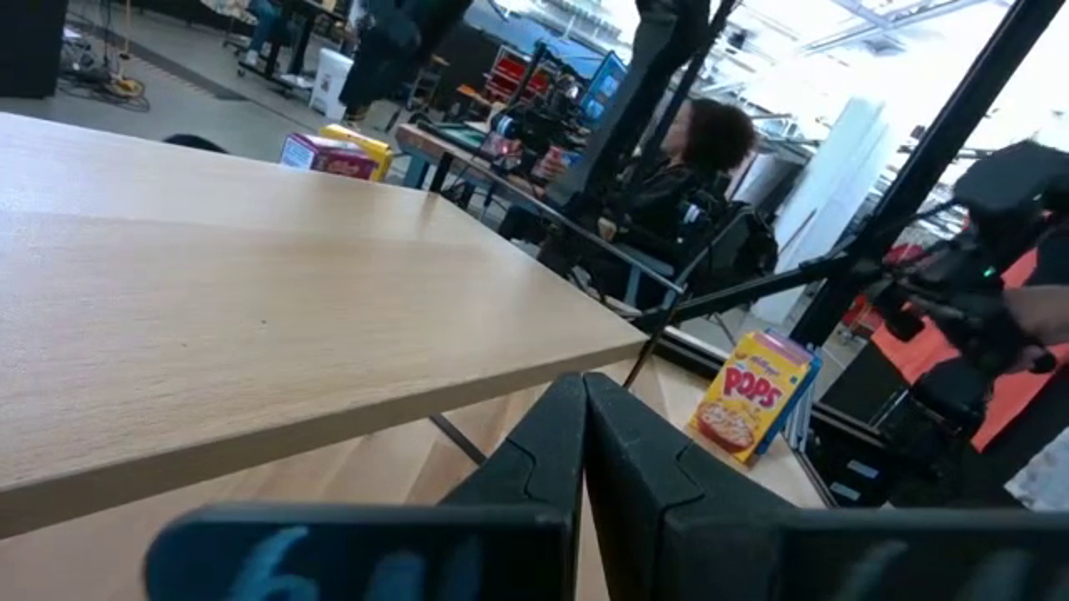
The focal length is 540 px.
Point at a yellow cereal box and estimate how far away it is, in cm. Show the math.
Pixel: (762, 378)
Endpoints: (720, 446), (788, 340)
Size in the image = sqrt((788 - 720)**2 + (446 - 340)**2) = 126 px
Actual size ~ 14.1 cm
Depth = focal length * actual size / size in the image = 540 * 14.1 / 126 = 60.4 cm
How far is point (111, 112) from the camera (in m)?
3.112
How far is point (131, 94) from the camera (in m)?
3.502
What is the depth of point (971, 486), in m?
0.772
